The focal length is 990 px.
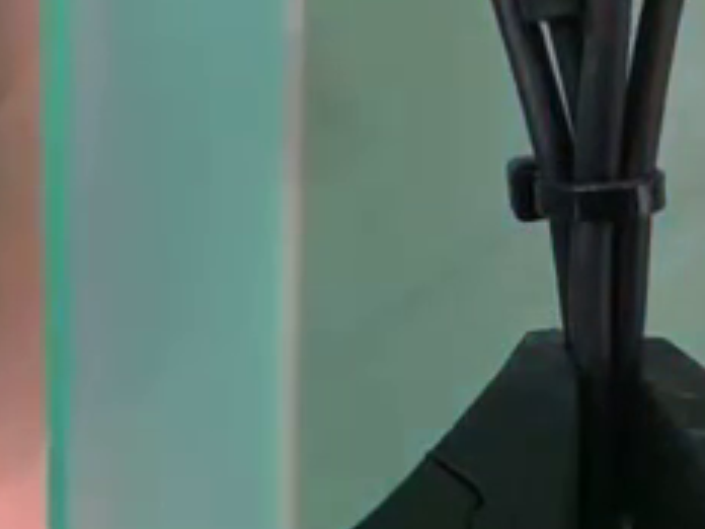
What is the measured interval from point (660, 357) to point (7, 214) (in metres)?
0.098

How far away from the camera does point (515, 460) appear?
74 millimetres

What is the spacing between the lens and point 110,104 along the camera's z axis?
14.5cm

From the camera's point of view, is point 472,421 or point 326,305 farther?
point 326,305

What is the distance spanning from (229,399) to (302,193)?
0.034 metres

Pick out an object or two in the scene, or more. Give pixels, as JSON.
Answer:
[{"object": "strands", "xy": [597, 129]}]

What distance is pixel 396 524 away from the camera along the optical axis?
6.6 centimetres

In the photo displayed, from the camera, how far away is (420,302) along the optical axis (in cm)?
14.6

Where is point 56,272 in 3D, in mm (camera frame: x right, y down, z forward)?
(-42, 1, 152)

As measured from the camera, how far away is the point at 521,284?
0.144 metres

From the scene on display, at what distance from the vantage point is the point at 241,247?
148 millimetres

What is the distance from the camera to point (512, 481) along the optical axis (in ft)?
0.230

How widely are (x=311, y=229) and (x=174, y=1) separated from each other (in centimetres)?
3.7

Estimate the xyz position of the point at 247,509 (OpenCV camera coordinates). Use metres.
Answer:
(-0.015, 0.037, 0.157)

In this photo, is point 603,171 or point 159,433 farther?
point 159,433

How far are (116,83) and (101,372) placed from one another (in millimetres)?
43

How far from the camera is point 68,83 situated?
0.145 m
